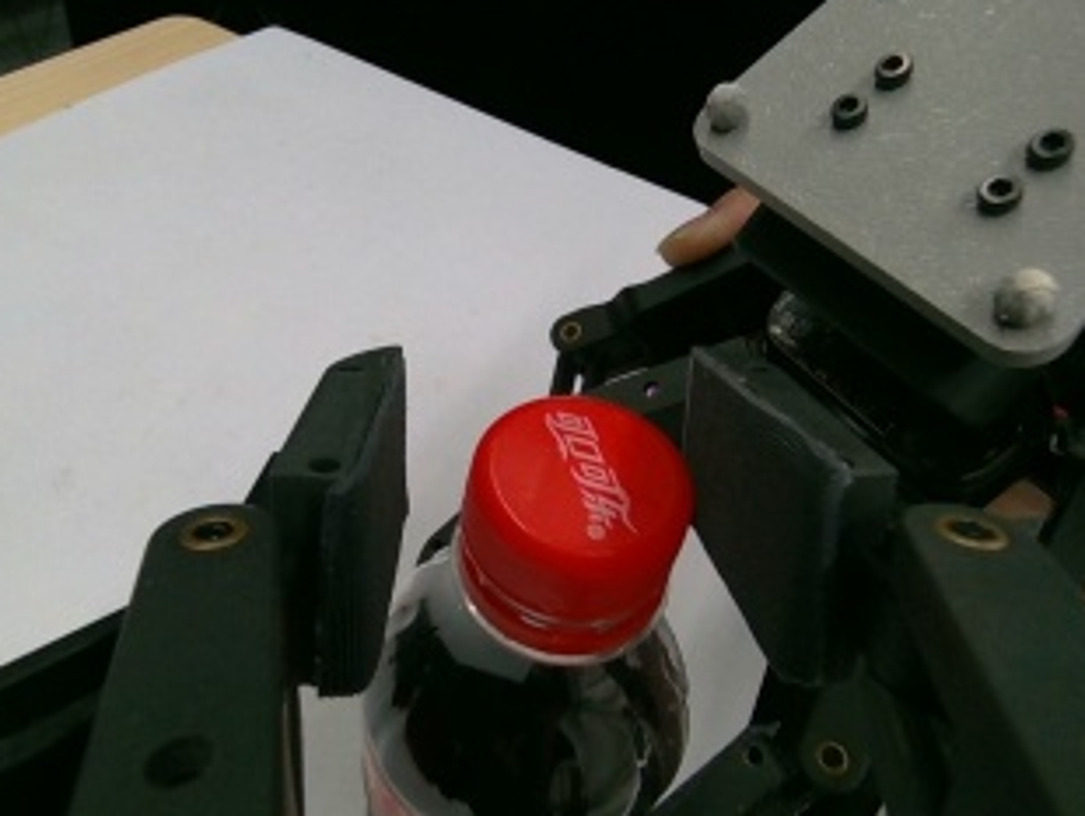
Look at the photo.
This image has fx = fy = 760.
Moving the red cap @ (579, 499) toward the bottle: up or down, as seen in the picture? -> down
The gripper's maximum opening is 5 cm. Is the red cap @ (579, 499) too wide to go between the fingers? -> nope
